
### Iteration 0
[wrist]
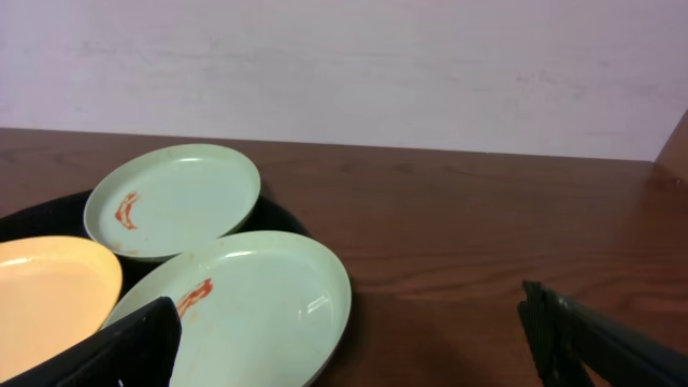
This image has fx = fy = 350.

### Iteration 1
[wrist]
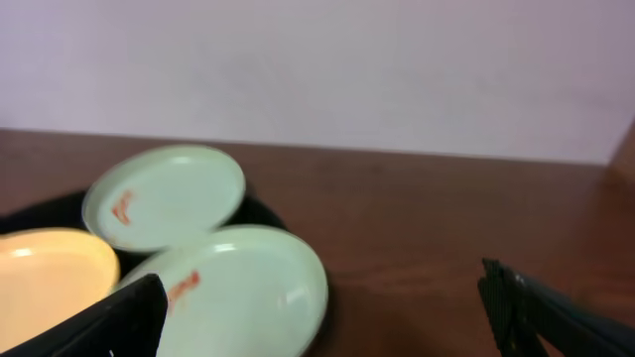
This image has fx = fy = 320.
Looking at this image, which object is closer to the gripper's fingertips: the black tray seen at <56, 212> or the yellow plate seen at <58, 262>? The yellow plate.
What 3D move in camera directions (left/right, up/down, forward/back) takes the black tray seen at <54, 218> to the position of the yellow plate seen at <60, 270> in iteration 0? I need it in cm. Right: 5.3 cm, then down: 4.4 cm, then back: 5.7 cm.
